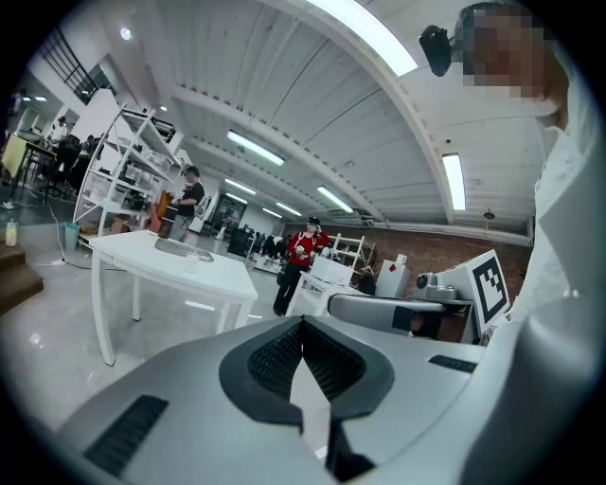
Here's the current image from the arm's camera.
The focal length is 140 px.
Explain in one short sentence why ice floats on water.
Ice floats because it is less dense than liquid water.

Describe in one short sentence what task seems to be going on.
Someone seems to be holding or working with a gripper device in a workshop, but the exact task isn't clear.

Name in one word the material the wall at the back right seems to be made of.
Brick

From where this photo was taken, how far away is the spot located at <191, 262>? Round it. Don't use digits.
fifty-four centimetres

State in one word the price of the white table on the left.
Unknown

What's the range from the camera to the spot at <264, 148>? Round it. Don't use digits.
two hundred forty centimetres

